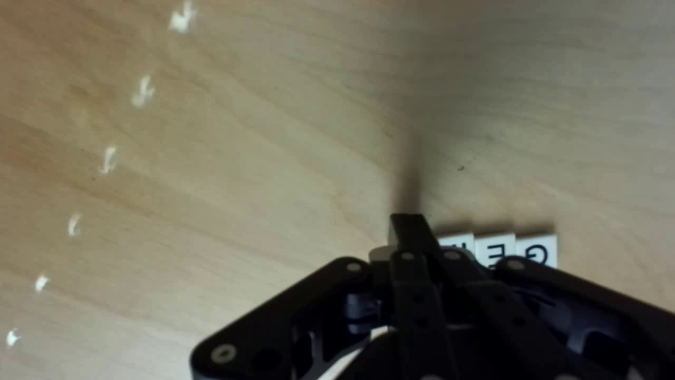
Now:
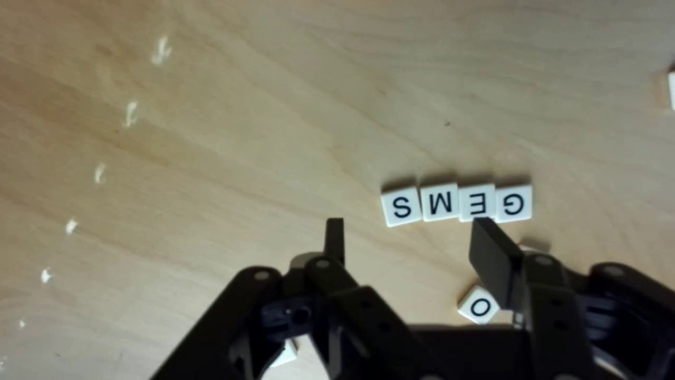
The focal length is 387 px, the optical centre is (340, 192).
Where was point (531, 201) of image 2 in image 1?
[555, 252]
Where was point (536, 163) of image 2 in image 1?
[560, 211]
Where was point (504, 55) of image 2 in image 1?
[523, 93]
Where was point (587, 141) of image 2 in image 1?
[616, 186]
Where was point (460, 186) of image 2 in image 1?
[476, 236]
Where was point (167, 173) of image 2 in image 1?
[149, 224]
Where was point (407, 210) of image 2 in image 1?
hidden
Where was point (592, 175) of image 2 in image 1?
[623, 223]
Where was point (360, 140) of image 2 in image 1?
[365, 186]
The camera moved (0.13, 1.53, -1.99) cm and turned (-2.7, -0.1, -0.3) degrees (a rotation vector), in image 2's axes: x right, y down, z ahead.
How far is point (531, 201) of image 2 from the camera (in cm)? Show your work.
Same point in image 1: (555, 252)
Lens distortion: small
With the camera's turn undone = (555, 252) rotated by (2.7, 0.1, 0.3) degrees = (554, 235)
Parallax in y = 235 - 201 = 34 px
Pixels from centre = 235 - 192 = 43 px
Depth = (focal length · move down - pixels from centre · move ahead) / parallax = (387 · 1.53 - 43 · (-1.99)) / 34 = (592.11 - (-85.57)) / 34 = 677.68 / 34 = 19.9 cm
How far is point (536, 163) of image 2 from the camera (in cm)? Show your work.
Same point in image 1: (560, 211)
Lens distortion: small
With the camera's turn undone = (560, 211) rotated by (2.7, 0.1, 0.3) degrees = (561, 194)
Parallax in y = 194 - 163 = 31 px
Pixels from centre = 194 - 192 = 2 px
Depth = (focal length · move down - pixels from centre · move ahead) / parallax = (387 · 1.53 - 2 · (-1.99)) / 31 = (592.11 - (-3.98)) / 31 = 596.09 / 31 = 19.2 cm
